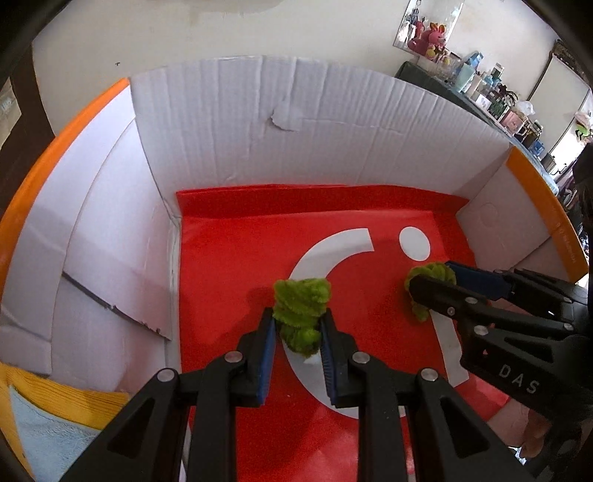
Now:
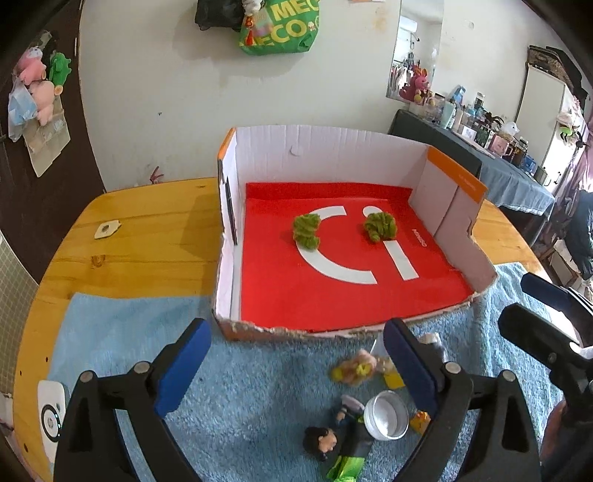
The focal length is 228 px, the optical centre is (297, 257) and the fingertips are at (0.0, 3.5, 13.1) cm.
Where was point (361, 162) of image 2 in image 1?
[412, 152]
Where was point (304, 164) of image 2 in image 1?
[300, 148]
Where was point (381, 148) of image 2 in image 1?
[451, 133]
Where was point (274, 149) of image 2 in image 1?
[229, 113]
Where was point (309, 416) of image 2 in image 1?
out of view
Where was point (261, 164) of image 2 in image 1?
[202, 150]
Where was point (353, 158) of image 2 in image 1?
[400, 144]
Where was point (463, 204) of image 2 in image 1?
[546, 266]
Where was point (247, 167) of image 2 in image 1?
[169, 157]
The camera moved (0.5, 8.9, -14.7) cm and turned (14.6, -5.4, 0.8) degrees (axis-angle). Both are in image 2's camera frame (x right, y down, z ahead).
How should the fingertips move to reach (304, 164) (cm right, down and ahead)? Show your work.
Match in image 1: (300, 148)
Lens distortion: small
Corrected for the turn = (300, 148) rotated by (-14.6, 5.4, -0.8) degrees = (320, 212)
Parallax in y = 212 − 164 = 48 px
Pixels from centre = 212 − 257 = -45 px
Depth = (focal length × move down − pixels from centre × move ahead) ÷ parallax = (228 × 8.9 − (-45) × (-14.7)) ÷ 48 = (2029.2 − 661.5) ÷ 48 = 1367.7 ÷ 48 = 28.5 cm
Right of the camera ≈ 0.9 cm
Down from the camera ≈ -12.3 cm
Offset = (right, down, depth) − fingertips = (0.9, -12.3, 28.5) − (0.0, 3.5, 13.1) = (0.9, -15.8, 15.4) cm
Would the fingertips close on that exact spot? no
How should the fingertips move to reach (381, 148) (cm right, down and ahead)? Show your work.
Match in image 1: (451, 133)
Lens distortion: too large to triangulate
Estimated depth ≈ 27.2 cm
Right of the camera ≈ 11.5 cm
Down from the camera ≈ -14.9 cm
Offset = (right, down, depth) − fingertips = (11.5, -14.9, 27.2) − (0.0, 3.5, 13.1) = (11.5, -18.4, 14.1) cm
Would the fingertips close on that exact spot? no
